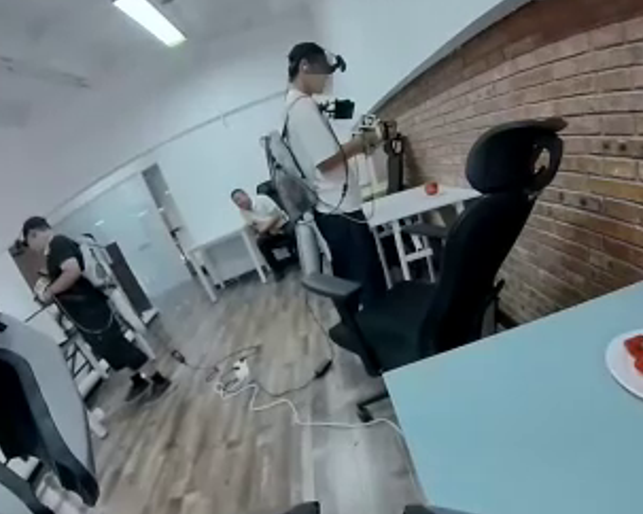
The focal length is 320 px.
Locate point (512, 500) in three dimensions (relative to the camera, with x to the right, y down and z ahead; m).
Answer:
(0.178, 0.218, 0.207)

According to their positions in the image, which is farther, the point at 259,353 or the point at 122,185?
the point at 122,185

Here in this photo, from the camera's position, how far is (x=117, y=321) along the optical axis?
2.012 metres

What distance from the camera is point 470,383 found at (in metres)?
0.379

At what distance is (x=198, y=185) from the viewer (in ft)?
13.393

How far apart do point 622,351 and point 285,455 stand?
4.456 feet

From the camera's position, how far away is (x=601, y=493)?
0.170m

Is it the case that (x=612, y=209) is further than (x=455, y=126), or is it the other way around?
(x=455, y=126)

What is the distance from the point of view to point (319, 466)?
1.136m

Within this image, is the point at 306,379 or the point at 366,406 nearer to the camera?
the point at 366,406

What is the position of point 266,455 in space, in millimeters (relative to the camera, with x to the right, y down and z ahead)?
(-280, 900, 1287)

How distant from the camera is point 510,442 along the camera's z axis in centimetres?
26.8

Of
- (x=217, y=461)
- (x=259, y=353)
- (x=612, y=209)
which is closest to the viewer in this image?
(x=612, y=209)

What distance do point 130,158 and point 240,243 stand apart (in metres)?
1.808

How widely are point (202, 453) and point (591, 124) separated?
211.8 cm

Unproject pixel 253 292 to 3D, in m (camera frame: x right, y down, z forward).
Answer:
(-0.788, 0.387, 3.698)

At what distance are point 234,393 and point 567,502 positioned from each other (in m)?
1.965

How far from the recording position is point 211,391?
198.0 cm

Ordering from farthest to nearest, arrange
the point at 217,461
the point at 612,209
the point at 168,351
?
the point at 168,351
the point at 217,461
the point at 612,209

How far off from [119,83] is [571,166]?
4.665 m

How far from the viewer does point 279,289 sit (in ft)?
11.224

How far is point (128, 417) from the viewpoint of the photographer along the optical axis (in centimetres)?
204.0

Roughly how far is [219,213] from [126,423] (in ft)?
9.172
